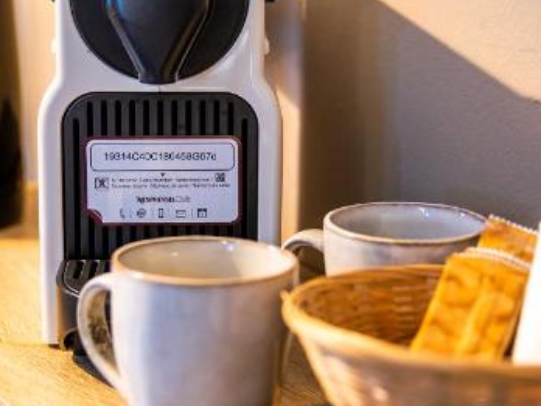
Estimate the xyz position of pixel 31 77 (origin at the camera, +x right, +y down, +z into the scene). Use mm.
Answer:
(-302, -159, 1581)

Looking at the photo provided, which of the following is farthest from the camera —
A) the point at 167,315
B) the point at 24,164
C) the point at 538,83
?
the point at 24,164

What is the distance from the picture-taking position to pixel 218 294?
66cm

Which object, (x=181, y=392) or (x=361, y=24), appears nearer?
(x=181, y=392)

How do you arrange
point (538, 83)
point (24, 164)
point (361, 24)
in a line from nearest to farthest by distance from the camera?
point (538, 83), point (361, 24), point (24, 164)

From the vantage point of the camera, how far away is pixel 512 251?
70 centimetres

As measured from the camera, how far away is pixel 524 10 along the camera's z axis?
0.88 meters

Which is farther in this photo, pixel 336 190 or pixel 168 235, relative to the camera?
pixel 336 190

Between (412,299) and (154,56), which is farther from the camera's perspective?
(154,56)

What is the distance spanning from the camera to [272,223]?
36.3 inches

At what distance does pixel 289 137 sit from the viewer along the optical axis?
1155 mm

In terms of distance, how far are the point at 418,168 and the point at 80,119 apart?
0.90 feet

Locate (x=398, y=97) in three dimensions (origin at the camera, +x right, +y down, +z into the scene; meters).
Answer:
(0.10, -0.09, 1.01)

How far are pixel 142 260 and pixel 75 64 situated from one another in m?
0.22

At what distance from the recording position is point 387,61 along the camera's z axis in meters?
1.02

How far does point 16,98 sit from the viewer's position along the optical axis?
52.8 inches

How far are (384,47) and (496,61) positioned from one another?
0.44 feet

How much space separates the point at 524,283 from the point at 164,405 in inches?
8.1

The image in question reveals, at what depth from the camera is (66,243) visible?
93 cm

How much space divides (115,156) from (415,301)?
11.6 inches

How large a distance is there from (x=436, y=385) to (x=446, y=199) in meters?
0.43

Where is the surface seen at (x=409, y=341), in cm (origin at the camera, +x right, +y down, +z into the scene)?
(8, 8, 71)

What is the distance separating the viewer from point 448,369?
0.55 metres
